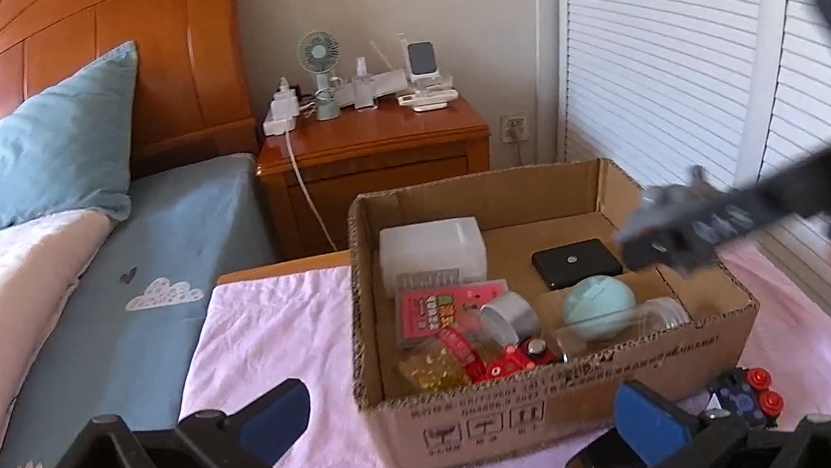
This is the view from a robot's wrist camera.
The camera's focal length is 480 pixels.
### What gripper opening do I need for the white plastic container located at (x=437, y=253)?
0.081 m

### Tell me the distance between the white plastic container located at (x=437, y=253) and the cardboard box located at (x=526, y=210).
0.135 m

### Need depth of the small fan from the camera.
0.946 m

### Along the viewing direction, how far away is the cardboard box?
0.465 m

